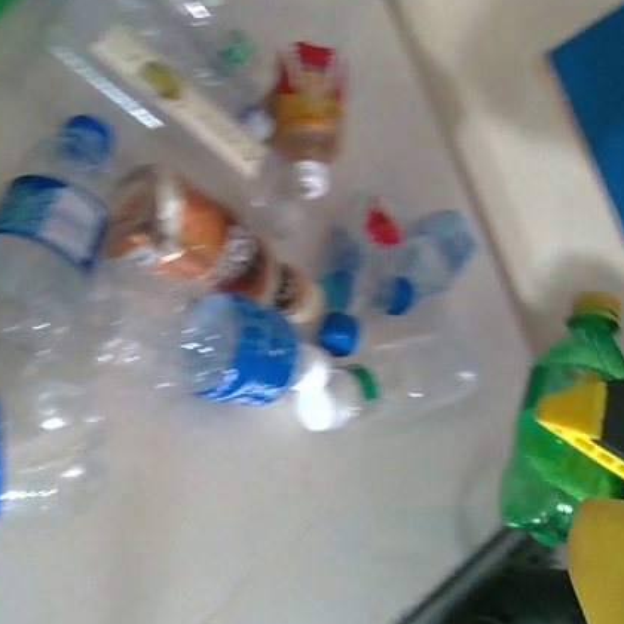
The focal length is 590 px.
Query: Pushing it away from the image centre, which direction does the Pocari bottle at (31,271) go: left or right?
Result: left
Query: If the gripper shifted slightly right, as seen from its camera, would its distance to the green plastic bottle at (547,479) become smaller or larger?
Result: smaller
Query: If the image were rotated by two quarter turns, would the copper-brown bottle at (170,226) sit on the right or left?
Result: right
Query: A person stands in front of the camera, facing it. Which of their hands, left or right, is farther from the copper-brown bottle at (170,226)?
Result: left
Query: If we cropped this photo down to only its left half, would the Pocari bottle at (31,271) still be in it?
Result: yes
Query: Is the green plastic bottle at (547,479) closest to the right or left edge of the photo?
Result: right
